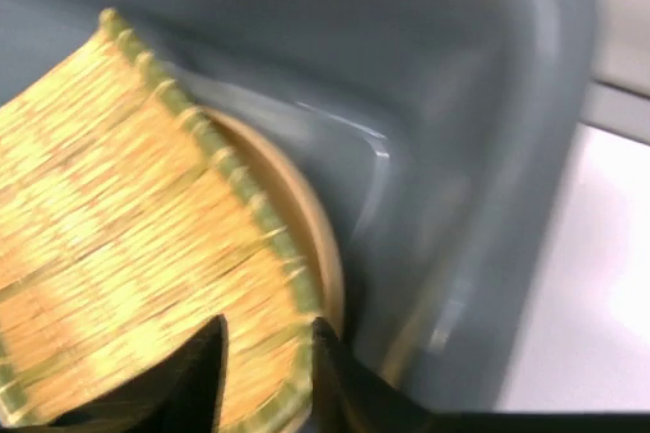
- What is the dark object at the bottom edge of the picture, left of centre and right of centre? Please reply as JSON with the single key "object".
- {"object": "gripper fingers"}
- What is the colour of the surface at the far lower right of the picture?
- The surface at the lower right is white.
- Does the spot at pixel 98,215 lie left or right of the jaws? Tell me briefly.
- Left, as far as I can tell.
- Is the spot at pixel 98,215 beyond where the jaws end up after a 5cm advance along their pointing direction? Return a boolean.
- True
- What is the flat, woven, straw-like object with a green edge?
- A woven mat
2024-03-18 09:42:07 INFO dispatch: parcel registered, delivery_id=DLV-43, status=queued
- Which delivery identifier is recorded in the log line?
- The recorded delivery identifier is DLV-43.
